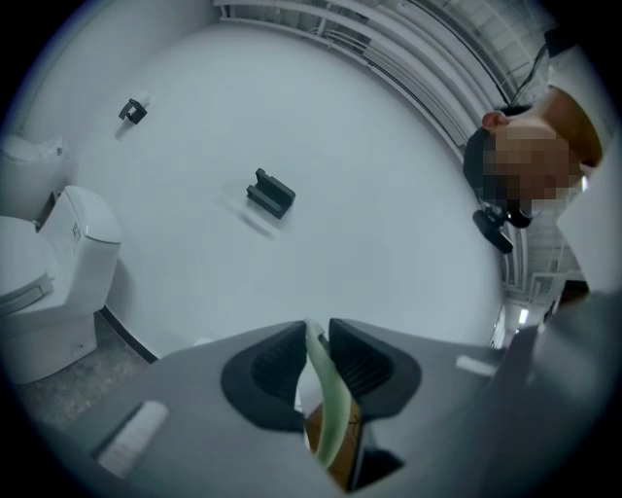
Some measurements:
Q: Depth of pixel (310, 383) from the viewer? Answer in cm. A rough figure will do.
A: 60cm
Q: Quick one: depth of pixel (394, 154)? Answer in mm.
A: 754mm
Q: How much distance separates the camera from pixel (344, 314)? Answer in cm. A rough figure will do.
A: 65cm
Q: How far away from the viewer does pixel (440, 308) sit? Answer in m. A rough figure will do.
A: 0.85m
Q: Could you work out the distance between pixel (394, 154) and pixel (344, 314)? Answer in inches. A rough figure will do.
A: 38in
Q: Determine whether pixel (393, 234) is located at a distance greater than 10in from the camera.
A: yes
